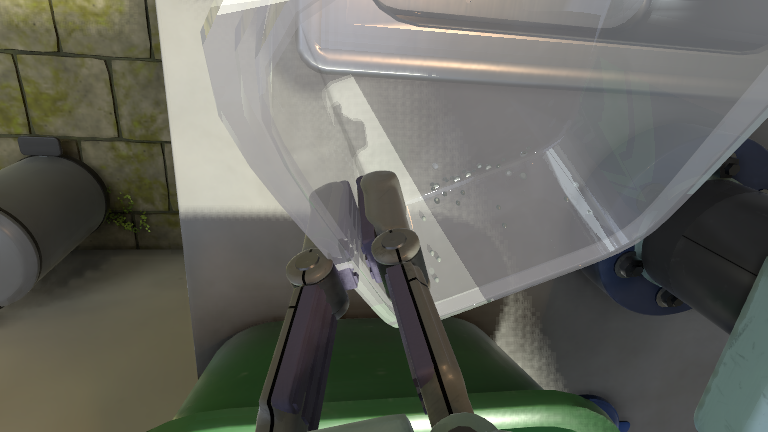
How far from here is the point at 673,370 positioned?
0.498 meters

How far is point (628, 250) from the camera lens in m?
0.363

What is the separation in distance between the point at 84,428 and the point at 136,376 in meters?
0.123

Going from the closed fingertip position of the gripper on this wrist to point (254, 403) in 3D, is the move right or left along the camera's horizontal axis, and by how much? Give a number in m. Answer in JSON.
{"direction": "left", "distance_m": 0.076}

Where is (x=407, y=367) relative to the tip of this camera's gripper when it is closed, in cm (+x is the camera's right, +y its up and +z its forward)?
(2.5, -11.2, 19.8)

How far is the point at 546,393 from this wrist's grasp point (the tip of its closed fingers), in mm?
218

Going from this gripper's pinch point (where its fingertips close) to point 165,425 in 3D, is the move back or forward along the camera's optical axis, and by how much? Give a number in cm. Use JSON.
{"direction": "forward", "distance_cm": 11.3}

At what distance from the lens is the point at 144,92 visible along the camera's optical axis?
1.127m

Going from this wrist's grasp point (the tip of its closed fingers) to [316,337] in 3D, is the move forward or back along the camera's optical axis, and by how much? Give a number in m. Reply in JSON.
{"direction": "back", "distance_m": 0.038}

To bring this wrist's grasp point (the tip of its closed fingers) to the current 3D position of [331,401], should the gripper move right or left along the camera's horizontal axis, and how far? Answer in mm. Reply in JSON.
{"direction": "left", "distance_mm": 27}

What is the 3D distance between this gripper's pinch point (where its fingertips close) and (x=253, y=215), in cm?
24.0

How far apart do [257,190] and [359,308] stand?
14.3 cm

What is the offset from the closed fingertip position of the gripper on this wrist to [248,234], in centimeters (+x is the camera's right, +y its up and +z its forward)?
(-10.4, -1.3, 22.5)

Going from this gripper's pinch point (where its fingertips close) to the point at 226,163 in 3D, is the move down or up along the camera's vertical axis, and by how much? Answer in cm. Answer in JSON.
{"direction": "up", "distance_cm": 4.3}

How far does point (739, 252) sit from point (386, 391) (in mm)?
250

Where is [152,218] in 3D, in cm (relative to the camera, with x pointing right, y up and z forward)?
(-67.6, -0.7, 125.8)

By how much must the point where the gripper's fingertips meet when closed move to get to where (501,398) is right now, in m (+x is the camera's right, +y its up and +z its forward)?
(0.081, -0.112, 0.141)

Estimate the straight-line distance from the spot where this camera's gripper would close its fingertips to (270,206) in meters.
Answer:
0.234

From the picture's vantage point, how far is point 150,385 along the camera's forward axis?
80.9cm

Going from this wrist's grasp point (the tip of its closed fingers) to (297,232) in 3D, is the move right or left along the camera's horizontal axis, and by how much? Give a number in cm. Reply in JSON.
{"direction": "left", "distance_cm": 6.5}
